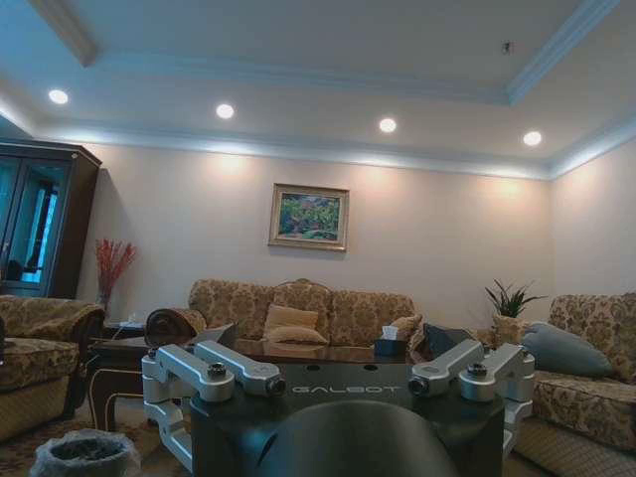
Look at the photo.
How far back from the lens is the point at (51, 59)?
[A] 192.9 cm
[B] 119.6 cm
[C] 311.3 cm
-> C
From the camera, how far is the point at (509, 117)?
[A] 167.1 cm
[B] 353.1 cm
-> B
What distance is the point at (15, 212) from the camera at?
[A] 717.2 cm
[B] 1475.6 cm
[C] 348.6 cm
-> C
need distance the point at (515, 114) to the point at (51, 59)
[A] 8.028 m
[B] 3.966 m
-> B
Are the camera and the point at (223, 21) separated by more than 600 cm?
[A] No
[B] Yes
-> A
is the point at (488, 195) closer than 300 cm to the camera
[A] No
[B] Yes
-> A
